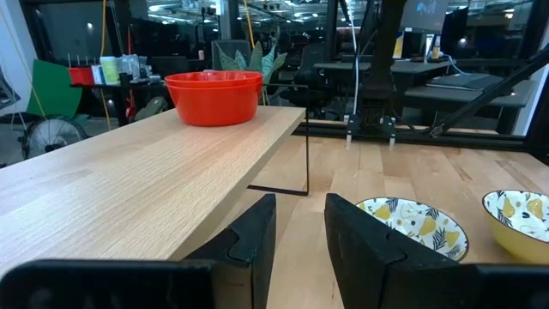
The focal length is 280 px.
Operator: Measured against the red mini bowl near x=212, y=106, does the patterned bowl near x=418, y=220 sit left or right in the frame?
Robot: right
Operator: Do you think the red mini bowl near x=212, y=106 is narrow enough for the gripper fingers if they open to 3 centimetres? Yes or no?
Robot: no
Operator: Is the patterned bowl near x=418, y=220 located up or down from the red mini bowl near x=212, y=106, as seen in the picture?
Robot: down
